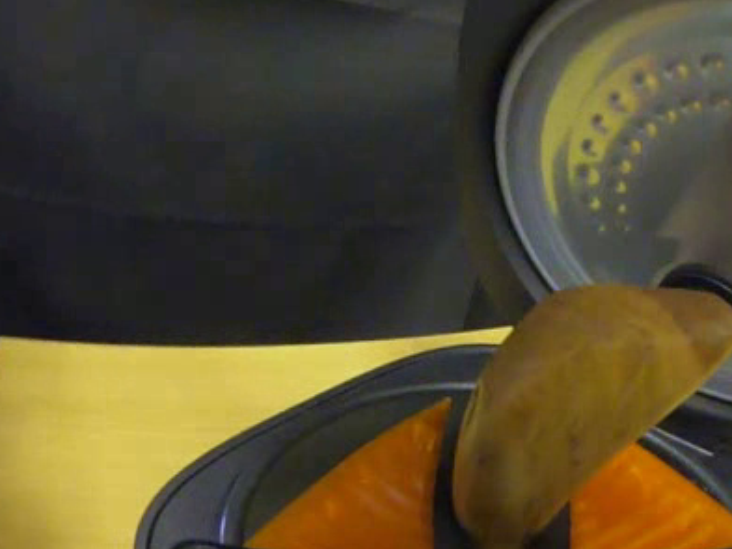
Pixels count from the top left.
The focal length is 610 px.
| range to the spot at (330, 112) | 40.8 inches |
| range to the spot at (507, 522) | 3.5 inches |
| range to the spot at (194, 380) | 21.9 inches |
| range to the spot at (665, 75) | 6.2 inches |
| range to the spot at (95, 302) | 41.4 inches |
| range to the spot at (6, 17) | 27.5 inches |
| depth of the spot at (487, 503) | 3.6 inches |
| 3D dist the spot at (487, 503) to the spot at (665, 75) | 5.8 inches |
